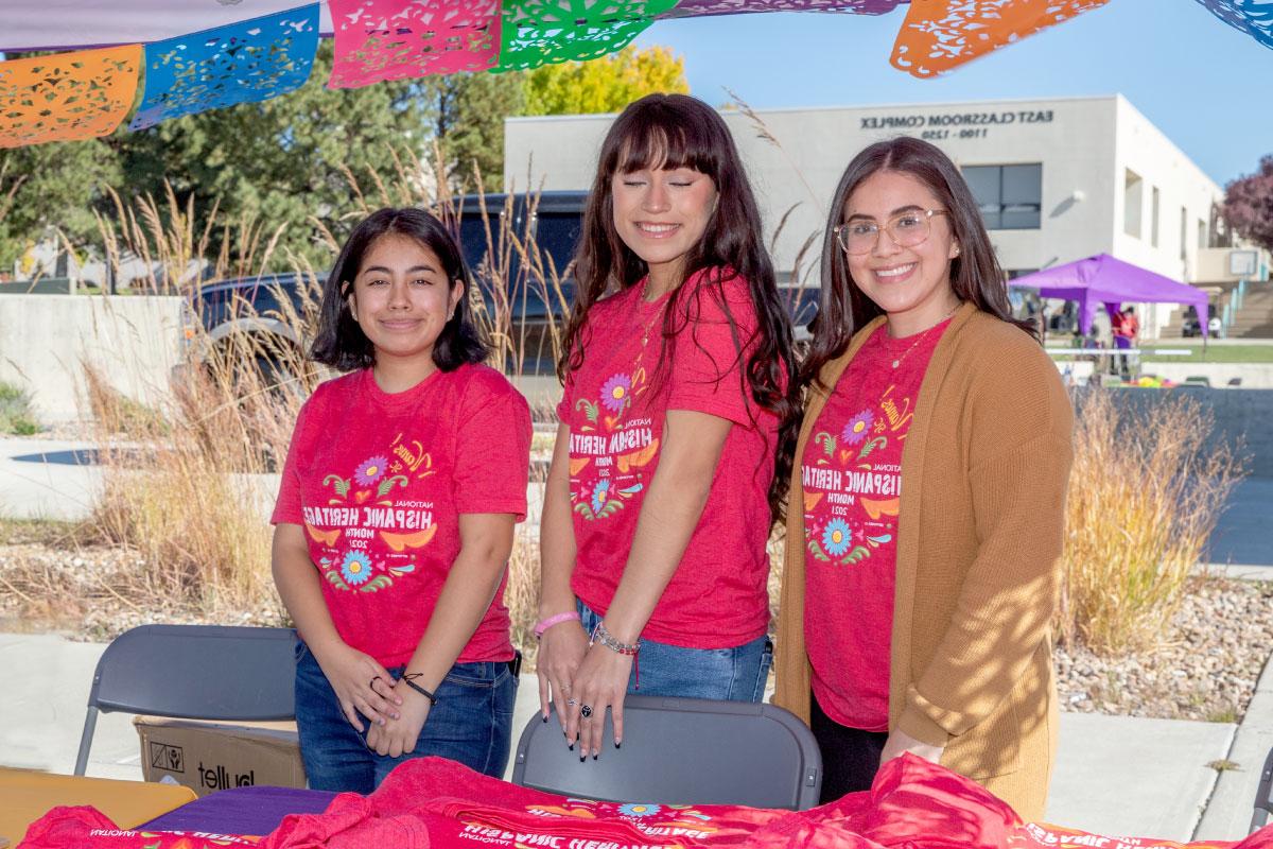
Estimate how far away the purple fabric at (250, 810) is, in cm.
185.7
